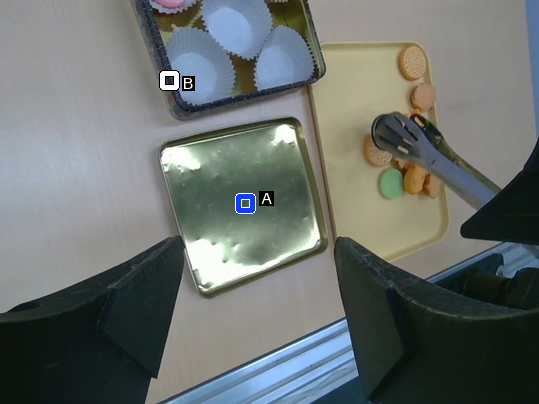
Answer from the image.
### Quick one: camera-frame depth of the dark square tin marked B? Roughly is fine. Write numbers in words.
Thirty centimetres.

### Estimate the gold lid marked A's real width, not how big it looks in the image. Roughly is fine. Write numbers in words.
Eighteen centimetres.

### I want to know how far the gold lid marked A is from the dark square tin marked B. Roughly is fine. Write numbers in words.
Fifteen centimetres.

